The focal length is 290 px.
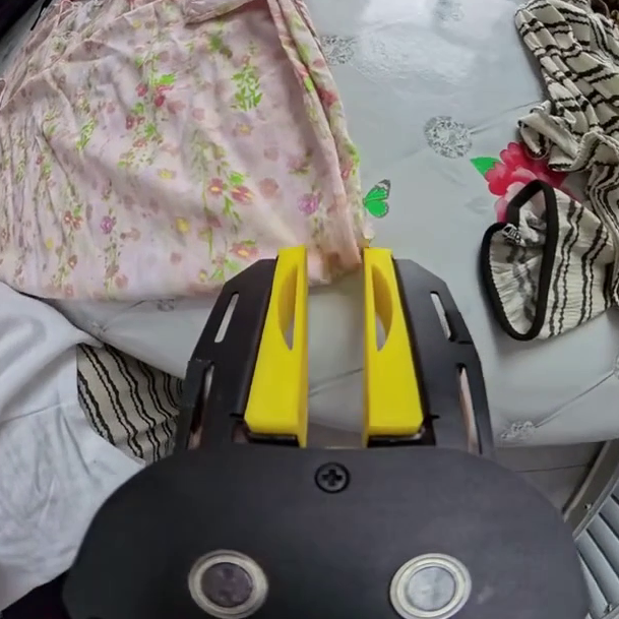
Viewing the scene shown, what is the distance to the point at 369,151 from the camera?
8.39 inches

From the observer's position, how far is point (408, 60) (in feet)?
0.643

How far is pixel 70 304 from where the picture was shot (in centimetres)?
29.2

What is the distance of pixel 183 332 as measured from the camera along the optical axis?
0.265 meters

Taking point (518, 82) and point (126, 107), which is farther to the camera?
point (126, 107)

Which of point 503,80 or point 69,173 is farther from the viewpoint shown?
point 69,173

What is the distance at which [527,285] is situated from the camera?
19.3 centimetres

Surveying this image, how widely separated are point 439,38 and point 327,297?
0.959 feet

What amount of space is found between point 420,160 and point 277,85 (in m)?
0.150

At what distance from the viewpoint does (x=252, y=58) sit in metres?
0.213

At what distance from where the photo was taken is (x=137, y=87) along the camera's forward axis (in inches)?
9.36

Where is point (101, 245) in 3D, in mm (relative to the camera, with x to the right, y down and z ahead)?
(-239, -62, 271)

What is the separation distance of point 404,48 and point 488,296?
0.253 metres

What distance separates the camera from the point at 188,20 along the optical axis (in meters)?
0.213

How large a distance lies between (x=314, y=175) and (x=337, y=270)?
8.0 cm

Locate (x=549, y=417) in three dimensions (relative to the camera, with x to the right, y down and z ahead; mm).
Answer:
(227, 117, 210)

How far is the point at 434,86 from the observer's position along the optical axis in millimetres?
197

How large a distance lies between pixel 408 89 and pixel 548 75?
16.4 cm

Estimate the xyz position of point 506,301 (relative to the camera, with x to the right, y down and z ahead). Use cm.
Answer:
(15.9, -0.1, 19.9)

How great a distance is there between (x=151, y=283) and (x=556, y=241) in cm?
36.0
